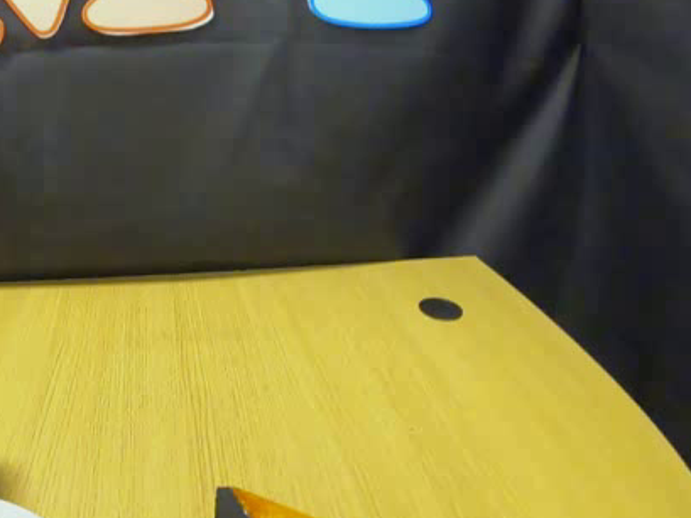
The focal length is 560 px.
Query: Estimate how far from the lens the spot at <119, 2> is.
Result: Around 51.3 cm.
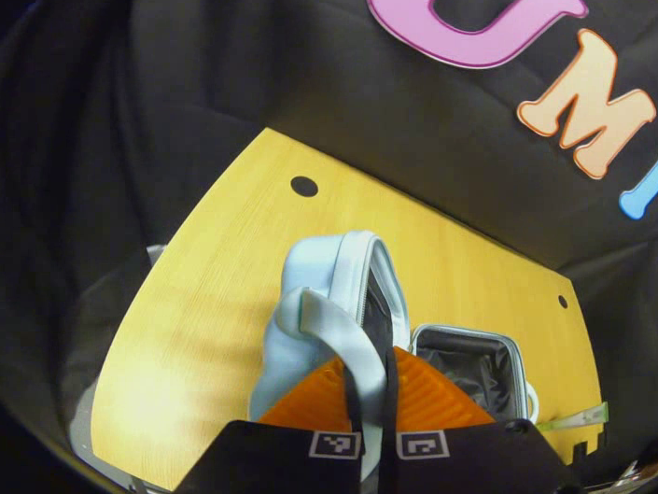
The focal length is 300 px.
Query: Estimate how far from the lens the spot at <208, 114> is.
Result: Around 56.7 cm.
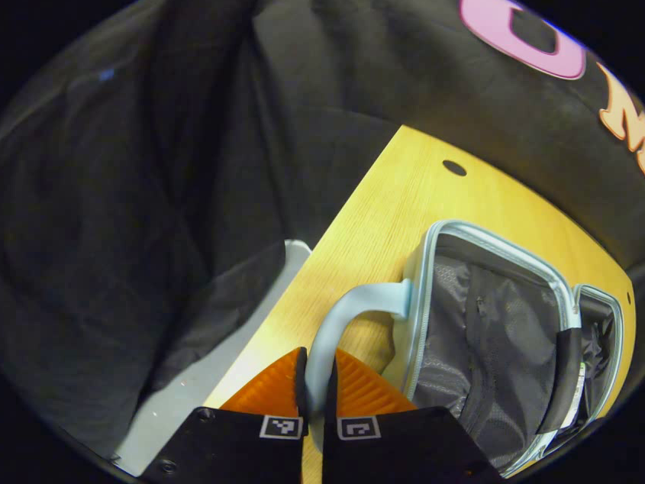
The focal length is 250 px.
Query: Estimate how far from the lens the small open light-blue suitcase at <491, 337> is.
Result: Around 17.7 cm.
